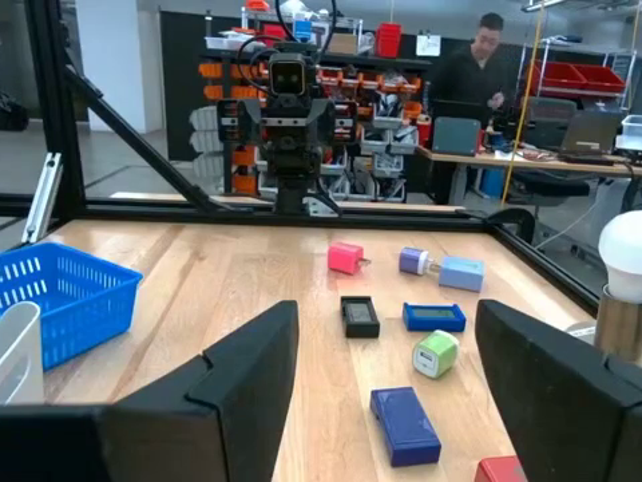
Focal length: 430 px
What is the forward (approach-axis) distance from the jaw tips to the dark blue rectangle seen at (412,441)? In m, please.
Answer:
0.126 m from the fingertips.
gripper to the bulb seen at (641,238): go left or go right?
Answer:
The answer is right.
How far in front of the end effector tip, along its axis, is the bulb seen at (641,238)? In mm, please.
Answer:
226 mm or so.
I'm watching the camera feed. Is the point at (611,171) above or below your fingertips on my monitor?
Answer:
In the frame, the point at (611,171) is above the fingertips.
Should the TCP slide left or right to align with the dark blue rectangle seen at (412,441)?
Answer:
Right.
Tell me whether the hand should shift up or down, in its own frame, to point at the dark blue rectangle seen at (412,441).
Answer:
Shift down.
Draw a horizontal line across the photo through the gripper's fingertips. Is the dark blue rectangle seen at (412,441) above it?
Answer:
No.
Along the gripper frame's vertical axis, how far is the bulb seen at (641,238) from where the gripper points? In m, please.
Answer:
Move 0.063 m down.
